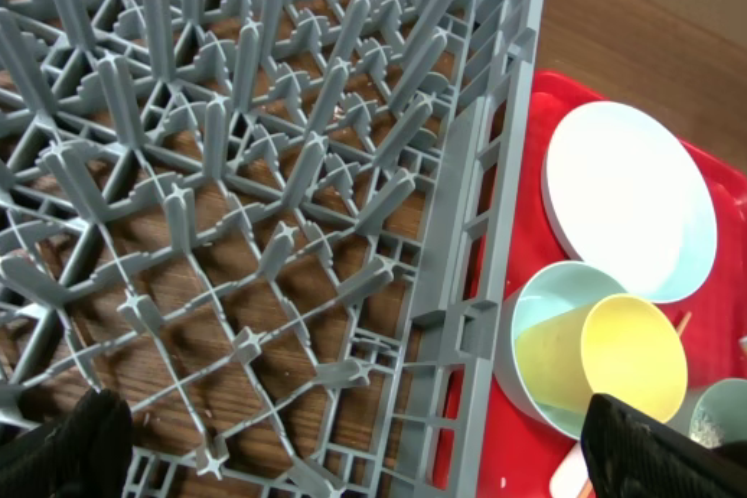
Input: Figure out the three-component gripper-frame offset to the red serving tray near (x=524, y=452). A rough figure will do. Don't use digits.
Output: Right by twelve centimetres / down by twenty centimetres / forward by sixteen centimetres
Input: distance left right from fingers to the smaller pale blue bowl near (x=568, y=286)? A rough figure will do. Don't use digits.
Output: Right by sixteen centimetres
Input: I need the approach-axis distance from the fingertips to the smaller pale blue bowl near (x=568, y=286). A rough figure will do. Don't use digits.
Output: Twenty-three centimetres
